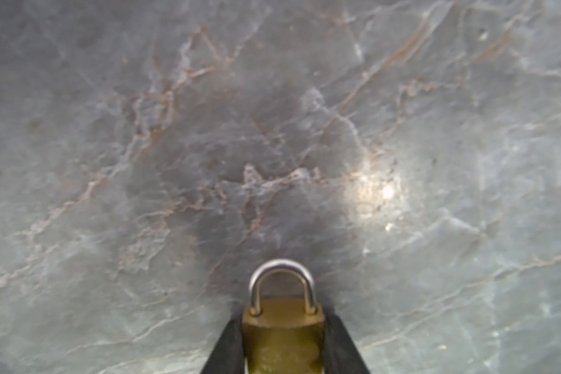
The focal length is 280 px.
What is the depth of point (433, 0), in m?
0.065
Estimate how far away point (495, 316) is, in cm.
9.7
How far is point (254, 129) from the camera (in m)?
0.074
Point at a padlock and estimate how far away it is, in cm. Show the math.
Position in the image: (283, 322)
Edges: (242, 321), (323, 325)
Size in the image = sqrt((323 - 242)^2 + (325 - 321)^2) = 81 px
Real size: about 2.5 cm
Depth = focal length * real size / size in the image = 280 * 2.5 / 81 = 8.6 cm
